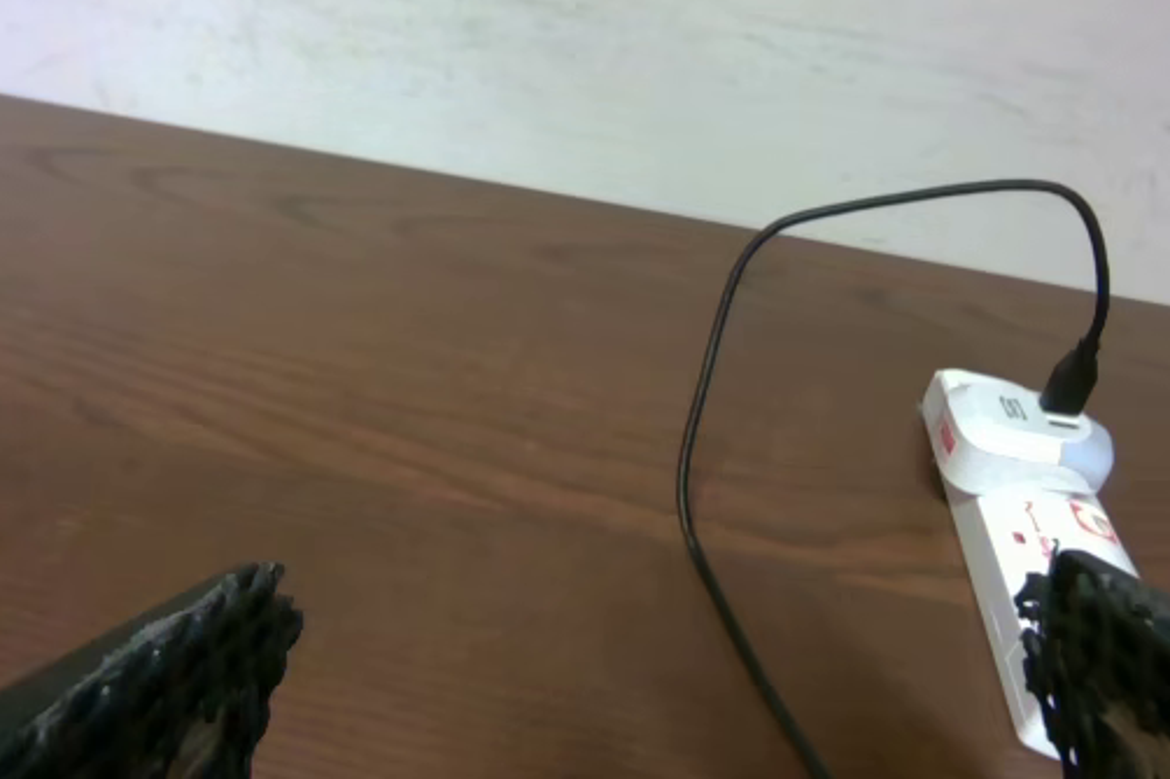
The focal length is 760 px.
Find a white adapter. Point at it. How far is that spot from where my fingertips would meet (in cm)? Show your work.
Where the fingertips would meet: at (641, 632), depth ≈ 9.5 cm
White adapter: at (1019, 455), depth ≈ 31.8 cm
Forward = object depth − fingertip depth = 31.8 − 9.5 = 22.3 cm
Right of the fingertips ≈ 15.9 cm
Down from the fingertips ≈ 0.8 cm
Distance = √(forward² + right² + down²) = √(22.3² + 15.9² + 0.8²) = 27.4 cm
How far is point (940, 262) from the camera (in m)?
0.609
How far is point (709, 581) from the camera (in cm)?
29.5
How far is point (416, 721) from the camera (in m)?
0.238
